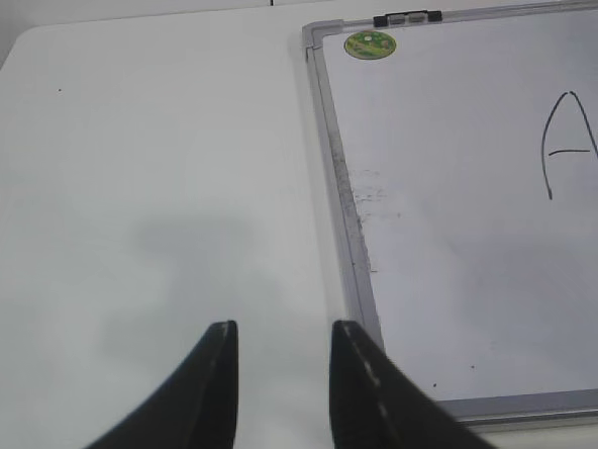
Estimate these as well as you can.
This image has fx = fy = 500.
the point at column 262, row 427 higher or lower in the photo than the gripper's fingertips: lower
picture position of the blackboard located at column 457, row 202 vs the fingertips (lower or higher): higher
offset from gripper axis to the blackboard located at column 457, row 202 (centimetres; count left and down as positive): [-13.9, 4.8]
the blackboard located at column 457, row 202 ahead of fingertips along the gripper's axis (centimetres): 27.6
